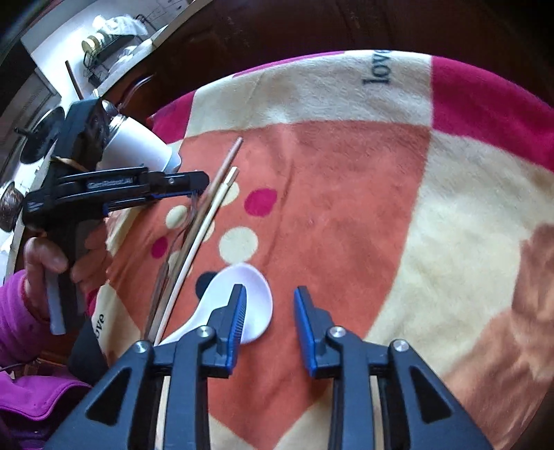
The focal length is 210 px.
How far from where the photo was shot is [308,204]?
152 mm

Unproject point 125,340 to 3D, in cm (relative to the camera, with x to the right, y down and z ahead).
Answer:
(-17.0, 12.3, 19.0)

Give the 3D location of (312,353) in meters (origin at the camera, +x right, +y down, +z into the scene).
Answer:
(0.018, 0.045, 0.072)

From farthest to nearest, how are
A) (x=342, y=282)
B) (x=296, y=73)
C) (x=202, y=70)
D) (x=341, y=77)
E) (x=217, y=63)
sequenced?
1. (x=202, y=70)
2. (x=217, y=63)
3. (x=296, y=73)
4. (x=341, y=77)
5. (x=342, y=282)

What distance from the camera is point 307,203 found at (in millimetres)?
153

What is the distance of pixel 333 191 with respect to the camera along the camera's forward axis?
0.146 meters

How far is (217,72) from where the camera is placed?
63.7 centimetres

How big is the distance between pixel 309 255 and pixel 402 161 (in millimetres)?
97

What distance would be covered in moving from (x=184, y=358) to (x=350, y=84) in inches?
8.68

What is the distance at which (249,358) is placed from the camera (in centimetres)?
12.1

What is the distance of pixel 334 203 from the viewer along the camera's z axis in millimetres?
143

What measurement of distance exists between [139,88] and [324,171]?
937 mm

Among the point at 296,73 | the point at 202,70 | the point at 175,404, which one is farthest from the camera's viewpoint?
the point at 202,70

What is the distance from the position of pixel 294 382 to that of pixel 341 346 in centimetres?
5.4

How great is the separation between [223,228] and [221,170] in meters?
0.073

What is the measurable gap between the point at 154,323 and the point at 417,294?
0.688 ft

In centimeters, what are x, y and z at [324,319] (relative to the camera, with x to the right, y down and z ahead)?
(2.6, 3.8, 9.0)

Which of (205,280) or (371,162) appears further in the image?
(205,280)

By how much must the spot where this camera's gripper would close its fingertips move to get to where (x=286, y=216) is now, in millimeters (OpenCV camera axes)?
(13, -51, 28)

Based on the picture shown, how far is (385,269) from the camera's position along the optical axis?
0.355 ft

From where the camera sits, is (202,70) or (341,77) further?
(202,70)

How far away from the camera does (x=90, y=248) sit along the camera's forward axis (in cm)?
13.8

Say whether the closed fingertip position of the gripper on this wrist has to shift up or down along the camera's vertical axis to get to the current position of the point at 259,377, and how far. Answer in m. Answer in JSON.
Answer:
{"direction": "down", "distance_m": 0.052}

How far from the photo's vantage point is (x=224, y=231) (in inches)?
7.13

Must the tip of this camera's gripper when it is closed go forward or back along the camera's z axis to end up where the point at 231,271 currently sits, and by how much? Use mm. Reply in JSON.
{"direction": "forward", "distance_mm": 22}

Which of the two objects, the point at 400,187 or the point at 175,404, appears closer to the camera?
the point at 175,404

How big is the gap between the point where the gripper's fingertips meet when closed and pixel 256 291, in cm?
1.1
